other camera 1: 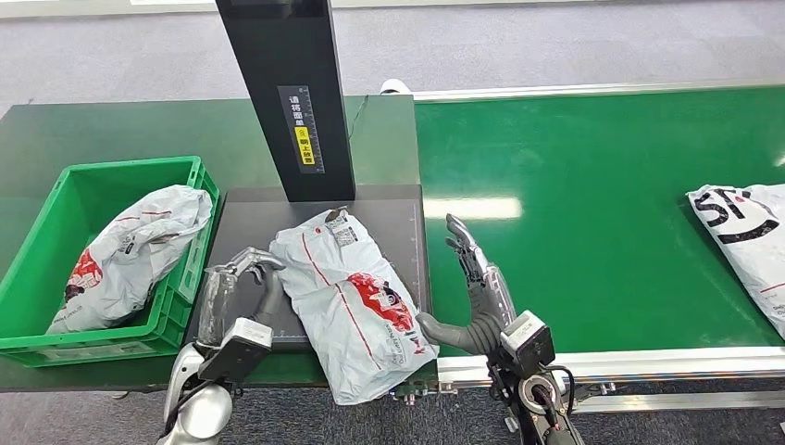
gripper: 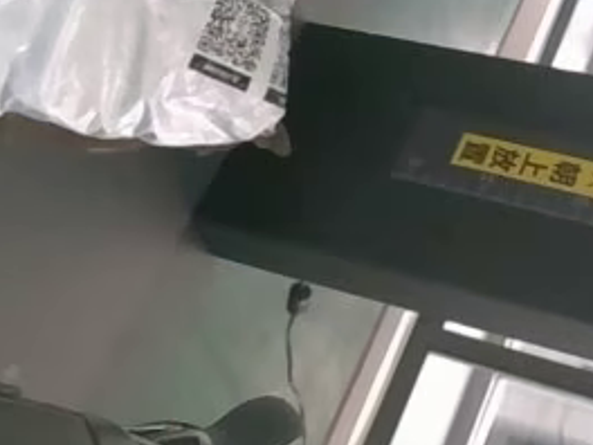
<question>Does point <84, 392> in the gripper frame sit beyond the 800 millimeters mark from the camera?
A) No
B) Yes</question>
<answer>A) No</answer>
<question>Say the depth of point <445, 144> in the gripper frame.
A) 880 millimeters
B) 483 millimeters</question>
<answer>B) 483 millimeters</answer>
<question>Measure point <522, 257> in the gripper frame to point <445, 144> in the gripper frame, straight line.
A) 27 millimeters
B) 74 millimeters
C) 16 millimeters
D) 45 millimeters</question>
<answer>B) 74 millimeters</answer>
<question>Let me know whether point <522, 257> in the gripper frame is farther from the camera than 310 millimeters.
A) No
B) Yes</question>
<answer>B) Yes</answer>
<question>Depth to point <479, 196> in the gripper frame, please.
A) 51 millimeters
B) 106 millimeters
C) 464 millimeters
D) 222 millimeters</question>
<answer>C) 464 millimeters</answer>
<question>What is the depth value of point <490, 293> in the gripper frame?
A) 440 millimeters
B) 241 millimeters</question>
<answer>A) 440 millimeters</answer>
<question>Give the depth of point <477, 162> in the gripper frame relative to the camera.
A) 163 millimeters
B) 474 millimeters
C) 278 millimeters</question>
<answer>B) 474 millimeters</answer>
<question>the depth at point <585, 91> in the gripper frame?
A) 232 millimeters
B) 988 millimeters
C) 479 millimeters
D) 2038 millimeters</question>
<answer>C) 479 millimeters</answer>
